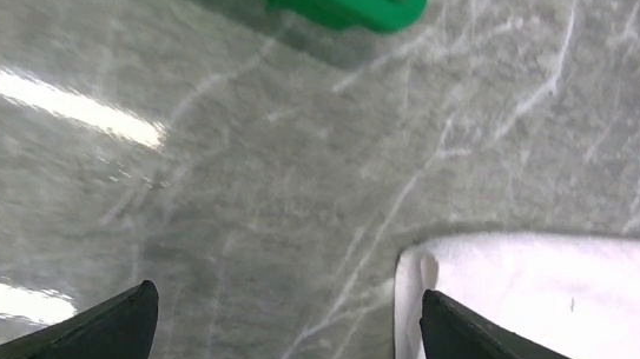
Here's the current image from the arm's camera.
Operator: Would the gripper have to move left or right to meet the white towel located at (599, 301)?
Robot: Right.
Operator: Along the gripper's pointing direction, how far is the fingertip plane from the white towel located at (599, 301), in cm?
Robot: 10.8 centimeters.
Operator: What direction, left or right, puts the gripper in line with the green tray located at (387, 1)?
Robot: Right.
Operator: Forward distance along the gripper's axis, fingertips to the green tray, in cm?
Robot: 14.0 centimeters.
